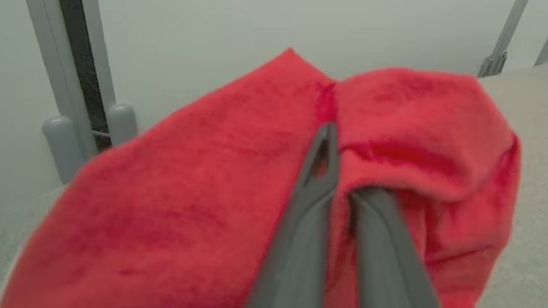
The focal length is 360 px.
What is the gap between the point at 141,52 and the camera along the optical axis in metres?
0.560

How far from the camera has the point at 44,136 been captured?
0.582 metres

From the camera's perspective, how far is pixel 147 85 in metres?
0.600

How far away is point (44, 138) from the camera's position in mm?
584

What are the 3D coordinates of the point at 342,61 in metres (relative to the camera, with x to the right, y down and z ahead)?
(0.147, -0.203, 0.749)

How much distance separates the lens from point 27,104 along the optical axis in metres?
0.541

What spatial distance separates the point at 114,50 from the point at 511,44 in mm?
1121

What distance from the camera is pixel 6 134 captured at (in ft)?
1.818

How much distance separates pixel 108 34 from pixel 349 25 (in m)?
0.428

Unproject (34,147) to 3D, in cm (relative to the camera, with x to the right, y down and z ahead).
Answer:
(-34.9, -1.2, 58.4)

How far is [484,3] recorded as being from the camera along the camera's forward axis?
0.833m

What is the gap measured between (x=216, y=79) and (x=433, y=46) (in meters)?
0.578

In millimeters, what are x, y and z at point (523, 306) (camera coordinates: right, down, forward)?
(168, 106, 221)

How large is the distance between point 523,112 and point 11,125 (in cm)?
70.9

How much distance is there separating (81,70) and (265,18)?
0.284m

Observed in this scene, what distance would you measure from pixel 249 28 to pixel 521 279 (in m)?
0.531

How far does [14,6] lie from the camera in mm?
457

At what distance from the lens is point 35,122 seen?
22.08 inches
